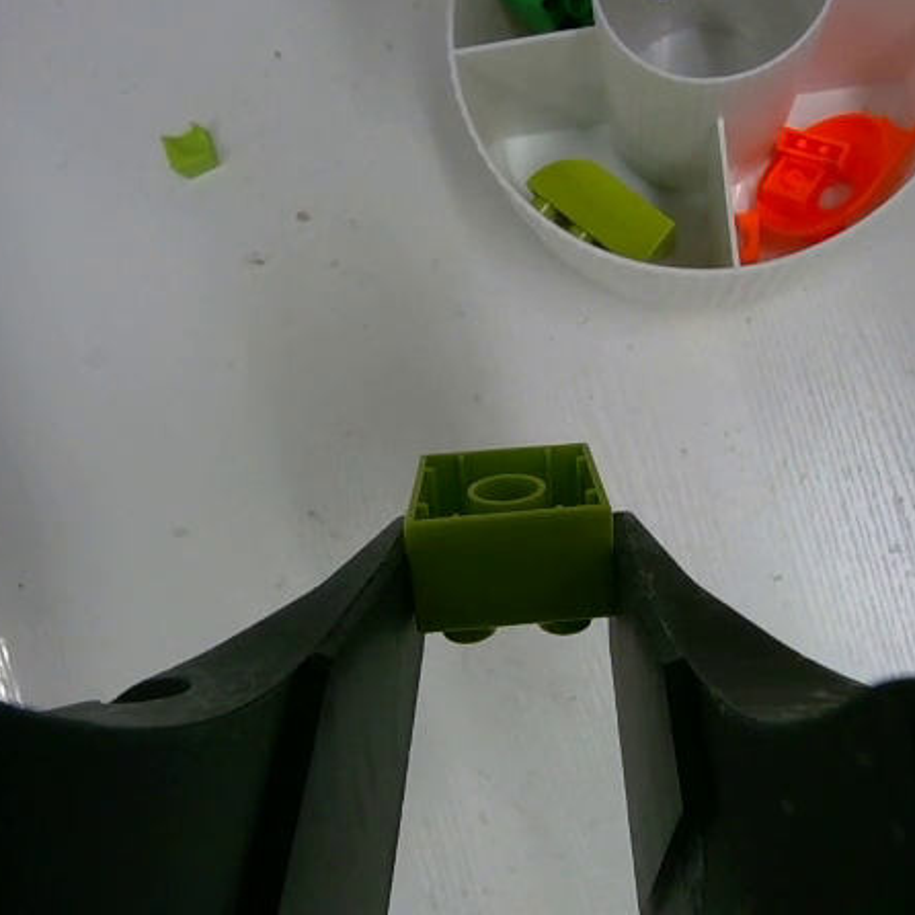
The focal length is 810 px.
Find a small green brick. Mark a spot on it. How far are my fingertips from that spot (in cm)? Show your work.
Where the fingertips would meet: at (519, 533), depth ~ 14.9 cm
Small green brick: at (509, 526), depth ~ 12.4 cm
Forward = object depth - fingertip depth = 12.4 - 14.9 = -2.5 cm
Right of the fingertips ~ -0.1 cm
Down from the fingertips ~ -0.4 cm
Straight-line distance = sqrt(forward**2 + right**2 + down**2) = sqrt((-2.5)**2 + (-0.1)**2 + (-0.4)**2) = 2.5 cm
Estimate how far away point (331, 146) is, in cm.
33.8
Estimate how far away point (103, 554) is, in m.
0.351
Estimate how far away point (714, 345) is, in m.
0.316
